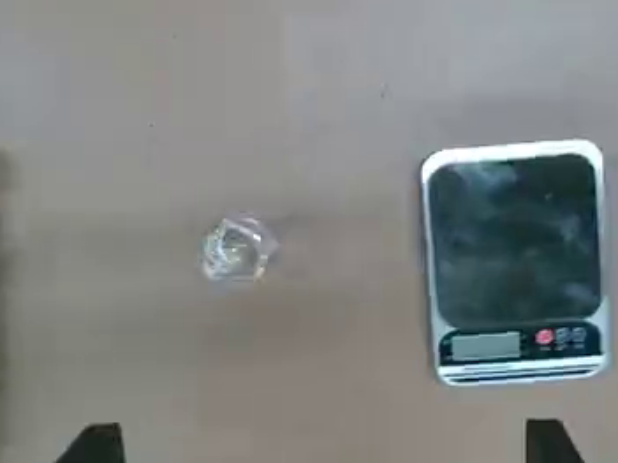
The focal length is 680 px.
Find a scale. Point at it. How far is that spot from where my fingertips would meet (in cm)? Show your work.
Where the fingertips would meet: pixel (331, 425), depth: about 15.6 cm
Scale: pixel (515, 259), depth: about 56.4 cm
Forward = object depth - fingertip depth = 56.4 - 15.6 = 40.8 cm
Right of the fingertips: about 13.0 cm
Down from the fingertips: about 0.6 cm
Distance = sqrt(forward^2 + right^2 + down^2) = sqrt(40.8^2 + 13.0^2 + 0.6^2) = 42.8 cm
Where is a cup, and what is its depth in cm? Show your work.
Pixel: (236, 249)
Opposite edges: (203, 249), (277, 249)
Span in the image = 277 - 203 = 74 px
True span: about 6.4 cm
Depth = focal length * true span / span in the image = 680 * 6.4 / 74 = 58.8 cm
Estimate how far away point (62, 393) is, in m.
0.607
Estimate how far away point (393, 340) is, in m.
0.599
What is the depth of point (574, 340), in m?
0.573
